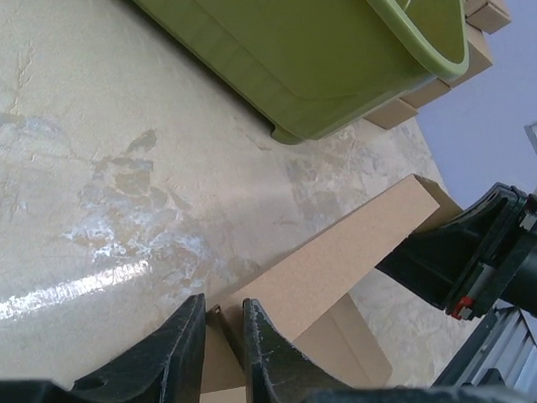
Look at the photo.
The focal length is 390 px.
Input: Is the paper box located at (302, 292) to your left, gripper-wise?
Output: Nope.
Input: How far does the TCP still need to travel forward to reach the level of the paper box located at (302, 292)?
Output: 0.6 inches.
